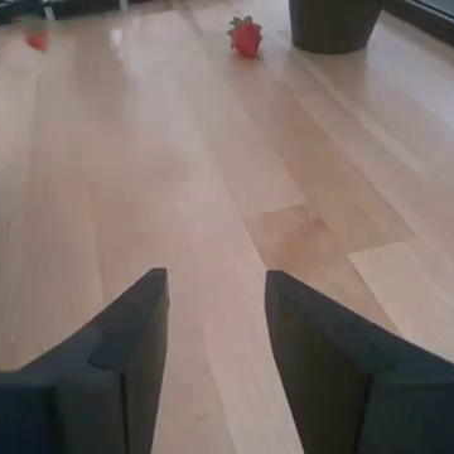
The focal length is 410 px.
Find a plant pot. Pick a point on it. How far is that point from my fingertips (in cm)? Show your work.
Where the fingertips would meet: pixel (223, 296), depth: about 10.9 cm
Plant pot: pixel (332, 24), depth: about 40.1 cm
Ahead = object depth - fingertip depth = 40.1 - 10.9 = 29.2 cm
Right of the fingertips: about 13.6 cm
Down from the fingertips: about -21.8 cm
Straight-line distance = sqrt(ahead^2 + right^2 + down^2) = sqrt(29.2^2 + 13.6^2 + (-21.8)^2) = 38.9 cm
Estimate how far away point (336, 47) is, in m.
0.42
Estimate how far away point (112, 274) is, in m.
0.24
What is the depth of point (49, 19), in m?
0.58
